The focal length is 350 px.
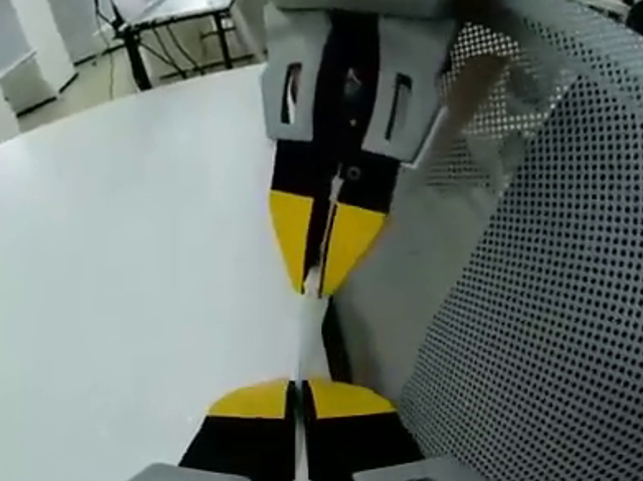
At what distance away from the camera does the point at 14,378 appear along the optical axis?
256 mm

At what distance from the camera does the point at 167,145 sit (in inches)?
19.89

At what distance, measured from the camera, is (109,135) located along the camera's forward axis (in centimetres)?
55.7

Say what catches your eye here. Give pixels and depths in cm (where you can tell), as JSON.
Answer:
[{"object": "bag", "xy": [612, 298]}, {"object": "white worktop", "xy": [68, 282], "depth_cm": 34.2}]

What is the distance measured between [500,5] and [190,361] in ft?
1.15

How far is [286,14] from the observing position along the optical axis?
12.3 centimetres

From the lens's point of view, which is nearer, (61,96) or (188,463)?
(188,463)

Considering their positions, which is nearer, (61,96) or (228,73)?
(228,73)

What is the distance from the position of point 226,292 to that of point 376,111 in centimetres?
24.9

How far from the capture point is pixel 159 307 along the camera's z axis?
0.32m

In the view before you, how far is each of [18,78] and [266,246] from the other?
4.51m

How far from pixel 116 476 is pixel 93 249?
0.28 m

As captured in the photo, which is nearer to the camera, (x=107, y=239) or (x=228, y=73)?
(x=107, y=239)

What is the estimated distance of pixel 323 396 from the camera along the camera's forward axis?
0.10 m

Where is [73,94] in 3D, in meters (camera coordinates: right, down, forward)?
(-2.745, -1.598, 2.909)

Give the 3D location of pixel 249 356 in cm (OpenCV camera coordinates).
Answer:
(-6.0, 10.0, 28.3)

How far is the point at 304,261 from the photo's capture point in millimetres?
151

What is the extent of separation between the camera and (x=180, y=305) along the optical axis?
1.042 ft
